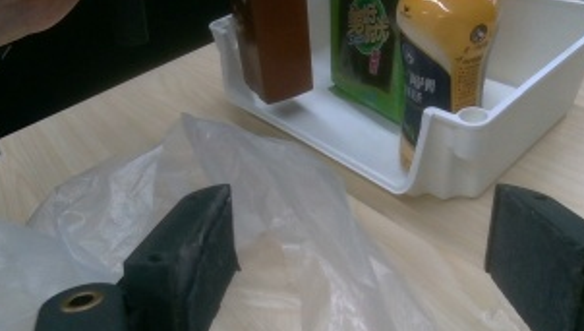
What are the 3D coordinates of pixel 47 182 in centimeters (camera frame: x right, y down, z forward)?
(-22.4, 1.7, 40.3)

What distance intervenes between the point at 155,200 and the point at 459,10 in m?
0.20

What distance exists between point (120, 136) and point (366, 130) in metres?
0.25

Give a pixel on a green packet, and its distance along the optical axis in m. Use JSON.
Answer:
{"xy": [364, 30], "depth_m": 0.361}

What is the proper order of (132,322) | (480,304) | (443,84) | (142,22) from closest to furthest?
(132,322) → (480,304) → (443,84) → (142,22)

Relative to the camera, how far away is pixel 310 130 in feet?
1.27

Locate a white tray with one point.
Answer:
(532,76)

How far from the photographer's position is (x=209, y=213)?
86 mm

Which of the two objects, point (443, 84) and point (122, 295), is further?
point (443, 84)

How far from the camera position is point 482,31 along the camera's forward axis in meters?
0.23

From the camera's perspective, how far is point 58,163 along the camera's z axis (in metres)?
0.43

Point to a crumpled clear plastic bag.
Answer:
(107, 221)

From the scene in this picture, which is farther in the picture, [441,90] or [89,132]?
[89,132]

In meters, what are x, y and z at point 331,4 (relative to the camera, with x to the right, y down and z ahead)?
(0.037, -0.146, 0.389)

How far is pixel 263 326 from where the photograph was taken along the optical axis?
243mm

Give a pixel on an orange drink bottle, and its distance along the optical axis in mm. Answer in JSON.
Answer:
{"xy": [445, 39], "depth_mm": 234}

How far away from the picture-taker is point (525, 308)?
8.4 centimetres

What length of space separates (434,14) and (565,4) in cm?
17.1

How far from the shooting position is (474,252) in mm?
255

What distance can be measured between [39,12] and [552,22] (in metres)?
0.37

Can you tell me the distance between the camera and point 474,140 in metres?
0.23
